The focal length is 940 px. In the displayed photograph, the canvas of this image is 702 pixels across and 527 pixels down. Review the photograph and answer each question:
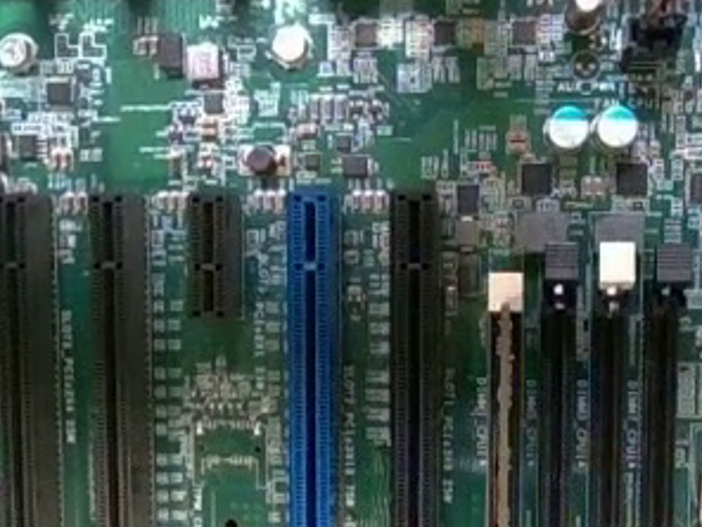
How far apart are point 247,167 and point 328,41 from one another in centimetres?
3.0

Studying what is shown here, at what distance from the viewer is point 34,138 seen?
0.202 metres

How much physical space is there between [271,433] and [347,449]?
1.6cm

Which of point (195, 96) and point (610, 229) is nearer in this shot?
point (610, 229)

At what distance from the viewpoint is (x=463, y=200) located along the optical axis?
188 mm

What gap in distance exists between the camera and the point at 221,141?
197 millimetres

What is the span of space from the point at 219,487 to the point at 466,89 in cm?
9.7

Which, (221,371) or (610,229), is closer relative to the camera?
(610,229)

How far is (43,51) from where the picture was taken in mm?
203

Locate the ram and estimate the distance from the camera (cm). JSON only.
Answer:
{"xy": [506, 442], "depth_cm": 18.3}

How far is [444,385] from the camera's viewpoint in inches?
7.40

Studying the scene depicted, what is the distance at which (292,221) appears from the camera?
0.606 ft

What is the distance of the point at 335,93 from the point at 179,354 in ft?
0.207

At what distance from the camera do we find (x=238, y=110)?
0.196 m

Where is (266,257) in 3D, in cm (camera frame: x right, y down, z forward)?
(-1.7, -0.1, 19.5)

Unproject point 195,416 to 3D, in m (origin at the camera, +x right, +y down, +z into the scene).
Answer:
(-0.032, 0.032, 0.198)

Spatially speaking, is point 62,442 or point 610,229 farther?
point 62,442

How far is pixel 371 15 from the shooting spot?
192 mm
